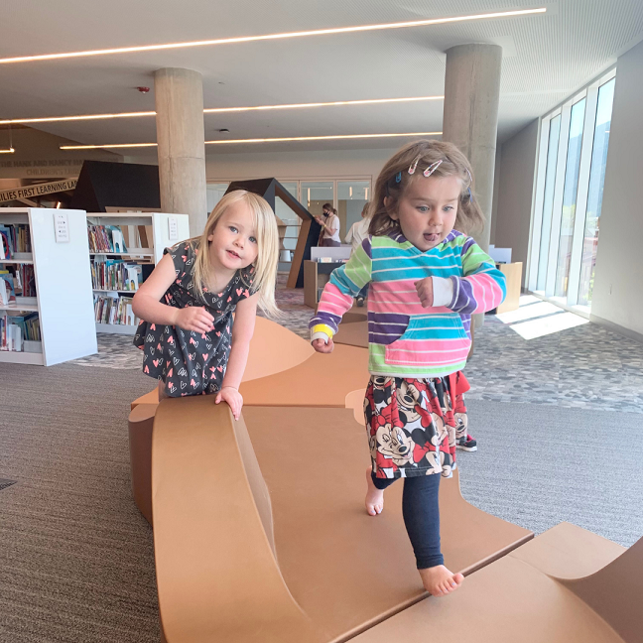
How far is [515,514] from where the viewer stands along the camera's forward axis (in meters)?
2.10

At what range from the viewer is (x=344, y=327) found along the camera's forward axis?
406 centimetres

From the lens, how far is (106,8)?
5.38 m

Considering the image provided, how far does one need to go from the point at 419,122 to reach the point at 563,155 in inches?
132

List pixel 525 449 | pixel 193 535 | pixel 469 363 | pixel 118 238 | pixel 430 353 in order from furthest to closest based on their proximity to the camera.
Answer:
pixel 118 238, pixel 469 363, pixel 525 449, pixel 430 353, pixel 193 535

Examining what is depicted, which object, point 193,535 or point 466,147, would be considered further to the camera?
point 466,147

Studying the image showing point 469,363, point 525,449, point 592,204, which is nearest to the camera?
point 525,449

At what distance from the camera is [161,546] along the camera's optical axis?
1016 millimetres

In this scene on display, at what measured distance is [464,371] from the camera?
441 centimetres

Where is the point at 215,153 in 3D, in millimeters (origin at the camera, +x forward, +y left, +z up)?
(15117, 3242, 5160)

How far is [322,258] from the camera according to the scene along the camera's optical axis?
25.7 ft

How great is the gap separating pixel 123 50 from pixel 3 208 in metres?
3.38

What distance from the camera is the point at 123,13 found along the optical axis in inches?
217

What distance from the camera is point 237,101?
30.7ft

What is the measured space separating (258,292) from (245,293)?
4 centimetres

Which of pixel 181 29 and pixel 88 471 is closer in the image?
pixel 88 471

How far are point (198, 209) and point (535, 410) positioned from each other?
6193 mm

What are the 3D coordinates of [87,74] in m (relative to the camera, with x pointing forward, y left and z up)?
(7.74, 3.67, 3.87)

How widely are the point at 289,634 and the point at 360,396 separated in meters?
1.66

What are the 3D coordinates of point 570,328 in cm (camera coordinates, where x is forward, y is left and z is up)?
(657, -331, -10)

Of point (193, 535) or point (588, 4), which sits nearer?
point (193, 535)

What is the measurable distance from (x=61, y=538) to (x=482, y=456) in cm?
203

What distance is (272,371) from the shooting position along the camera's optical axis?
3.04 m
